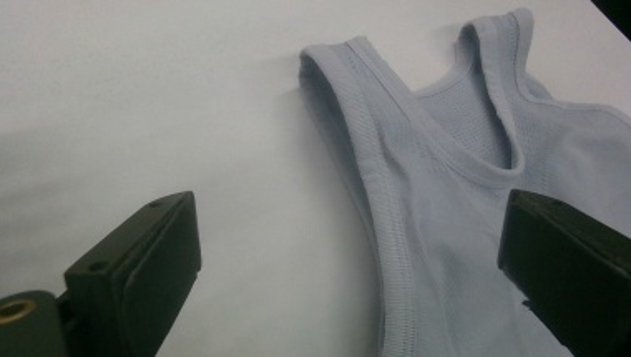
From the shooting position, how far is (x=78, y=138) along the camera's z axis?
7.03 inches

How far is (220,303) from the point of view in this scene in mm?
165

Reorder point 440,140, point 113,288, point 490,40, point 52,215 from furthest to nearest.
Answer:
point 490,40 → point 440,140 → point 52,215 → point 113,288

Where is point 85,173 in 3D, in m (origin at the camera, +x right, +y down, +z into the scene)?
(-0.111, -0.002, 0.172)

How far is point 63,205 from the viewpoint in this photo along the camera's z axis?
6.42 inches

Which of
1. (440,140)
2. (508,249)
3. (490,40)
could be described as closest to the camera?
(508,249)

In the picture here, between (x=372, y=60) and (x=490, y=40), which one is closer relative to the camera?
(x=372, y=60)

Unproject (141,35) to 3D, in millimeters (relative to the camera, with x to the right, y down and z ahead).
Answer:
(-104, -86, 217)

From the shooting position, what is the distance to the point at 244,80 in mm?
226

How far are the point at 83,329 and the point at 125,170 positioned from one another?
0.133 meters

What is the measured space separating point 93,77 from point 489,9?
354 mm

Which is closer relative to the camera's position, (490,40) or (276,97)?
(276,97)

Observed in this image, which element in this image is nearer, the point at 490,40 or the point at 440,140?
the point at 440,140

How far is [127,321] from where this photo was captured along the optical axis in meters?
0.062

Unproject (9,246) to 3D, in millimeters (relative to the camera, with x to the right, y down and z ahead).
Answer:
(-129, 29, 149)

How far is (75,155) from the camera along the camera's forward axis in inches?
6.87

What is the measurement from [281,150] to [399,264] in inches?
3.70

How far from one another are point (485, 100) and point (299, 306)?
225mm

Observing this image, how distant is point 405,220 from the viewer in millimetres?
210

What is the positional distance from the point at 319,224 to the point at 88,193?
0.377 ft

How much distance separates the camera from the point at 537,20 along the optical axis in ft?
1.251

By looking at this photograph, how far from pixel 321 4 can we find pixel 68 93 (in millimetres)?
186

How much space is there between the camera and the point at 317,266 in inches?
7.38
